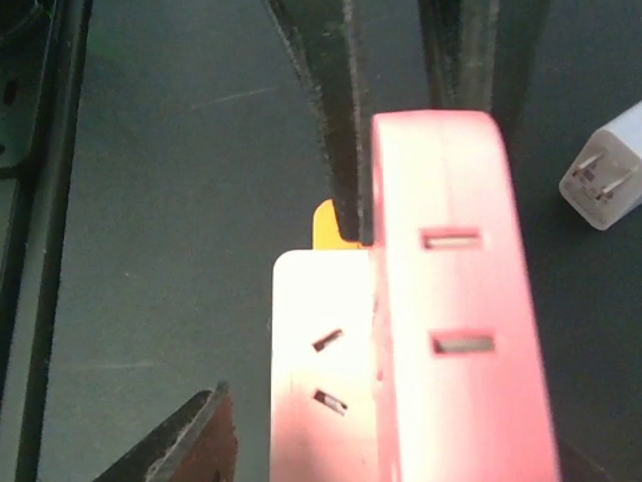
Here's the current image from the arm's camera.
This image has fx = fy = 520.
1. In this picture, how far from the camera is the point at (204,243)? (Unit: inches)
9.2in
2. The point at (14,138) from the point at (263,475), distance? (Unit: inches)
7.5in
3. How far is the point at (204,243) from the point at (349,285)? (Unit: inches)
4.9in
